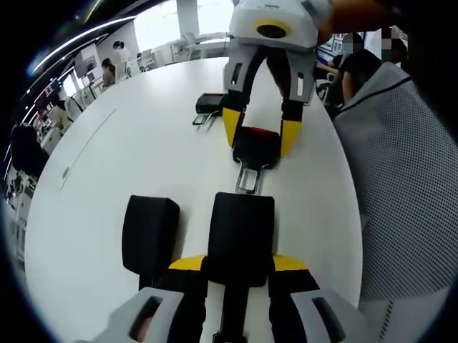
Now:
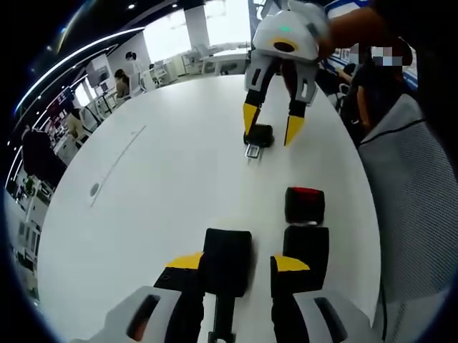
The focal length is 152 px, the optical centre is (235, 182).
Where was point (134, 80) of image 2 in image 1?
[120, 69]
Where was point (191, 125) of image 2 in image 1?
[154, 101]
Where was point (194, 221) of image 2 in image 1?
[134, 191]
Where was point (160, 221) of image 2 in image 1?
[107, 193]
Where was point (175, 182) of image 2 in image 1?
[126, 154]
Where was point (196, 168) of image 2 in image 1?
[147, 139]
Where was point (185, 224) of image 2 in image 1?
[126, 194]
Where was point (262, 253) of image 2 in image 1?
[197, 229]
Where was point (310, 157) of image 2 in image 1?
[272, 124]
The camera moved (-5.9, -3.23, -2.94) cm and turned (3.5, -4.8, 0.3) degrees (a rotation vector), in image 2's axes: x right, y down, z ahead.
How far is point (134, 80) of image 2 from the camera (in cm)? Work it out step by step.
Same point in image 1: (120, 69)
Lens distortion: too large to triangulate
Estimated depth ≈ 201.9 cm
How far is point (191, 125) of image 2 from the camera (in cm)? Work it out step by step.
Same point in image 1: (154, 101)
Lens distortion: too large to triangulate
Estimated depth ≈ 34.2 cm
